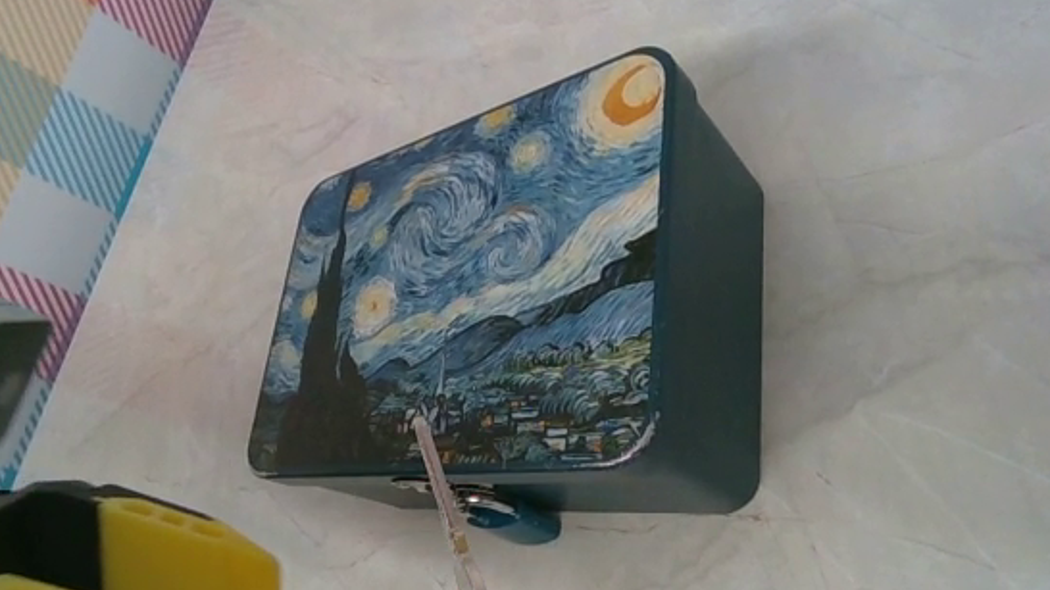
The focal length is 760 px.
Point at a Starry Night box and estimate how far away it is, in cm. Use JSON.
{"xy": [506, 264], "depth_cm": 23.4}
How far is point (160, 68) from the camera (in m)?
0.770
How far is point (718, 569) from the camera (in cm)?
23.6
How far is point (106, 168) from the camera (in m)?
0.740
